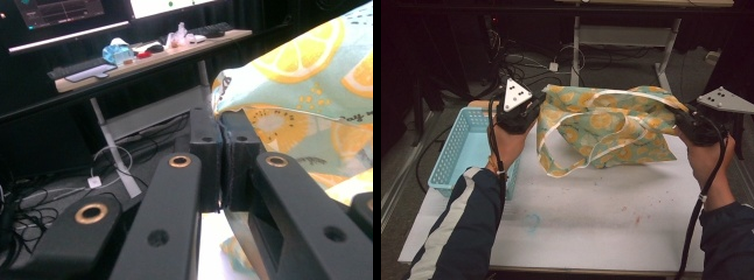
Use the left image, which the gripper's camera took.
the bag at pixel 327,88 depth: 4.1 in
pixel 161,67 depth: 41.9 in
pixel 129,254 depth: 1.9 in
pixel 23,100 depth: 60.1 in
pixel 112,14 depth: 54.8 in
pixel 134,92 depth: 65.4 in
